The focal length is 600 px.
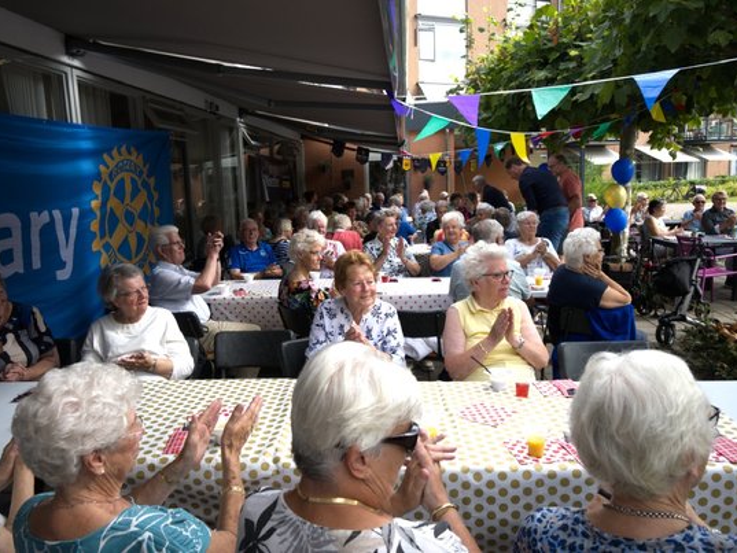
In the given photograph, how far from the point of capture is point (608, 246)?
1132cm

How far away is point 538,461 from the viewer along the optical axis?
2.01 m

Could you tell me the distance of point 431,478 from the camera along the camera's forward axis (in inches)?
68.7

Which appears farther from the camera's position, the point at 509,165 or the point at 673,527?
the point at 509,165

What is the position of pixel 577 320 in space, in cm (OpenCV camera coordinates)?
(139, 29, 403)

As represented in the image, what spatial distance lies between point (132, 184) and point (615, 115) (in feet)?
18.1

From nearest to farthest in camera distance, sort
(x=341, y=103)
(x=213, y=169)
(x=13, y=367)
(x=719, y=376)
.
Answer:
(x=13, y=367)
(x=719, y=376)
(x=341, y=103)
(x=213, y=169)

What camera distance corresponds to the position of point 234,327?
5101 mm

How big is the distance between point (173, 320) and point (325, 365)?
2406 mm

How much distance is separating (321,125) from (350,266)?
10050 millimetres

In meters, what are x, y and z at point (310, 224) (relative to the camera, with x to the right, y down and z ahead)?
(-0.67, -0.61, 6.97)

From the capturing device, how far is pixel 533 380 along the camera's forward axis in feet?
9.60

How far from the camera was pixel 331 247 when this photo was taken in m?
6.28

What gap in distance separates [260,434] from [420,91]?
25.1 m

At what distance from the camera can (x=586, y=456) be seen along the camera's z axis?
1479 mm

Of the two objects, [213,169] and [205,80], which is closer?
[205,80]

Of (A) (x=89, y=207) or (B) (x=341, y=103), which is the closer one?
(A) (x=89, y=207)

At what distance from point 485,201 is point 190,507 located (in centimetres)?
952

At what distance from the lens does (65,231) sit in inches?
188

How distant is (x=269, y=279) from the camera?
6610 mm

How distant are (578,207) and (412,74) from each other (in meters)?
18.0

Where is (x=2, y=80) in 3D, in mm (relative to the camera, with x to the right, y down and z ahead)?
(-2737, -1466, 4427)

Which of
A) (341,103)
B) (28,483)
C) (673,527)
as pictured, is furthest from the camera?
(341,103)
